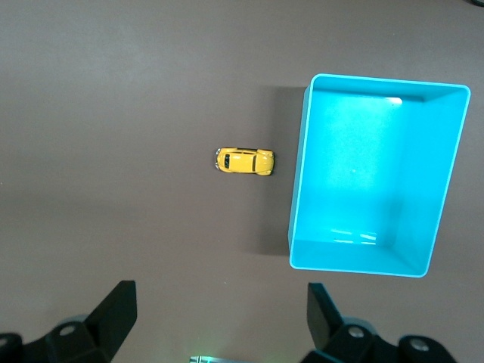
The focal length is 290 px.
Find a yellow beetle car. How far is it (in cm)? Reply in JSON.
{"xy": [231, 159], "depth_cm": 53.2}
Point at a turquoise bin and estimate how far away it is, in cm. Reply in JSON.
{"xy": [379, 138], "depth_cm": 54.8}
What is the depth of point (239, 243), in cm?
60.3
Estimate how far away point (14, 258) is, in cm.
61.8
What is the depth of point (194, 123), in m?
0.55
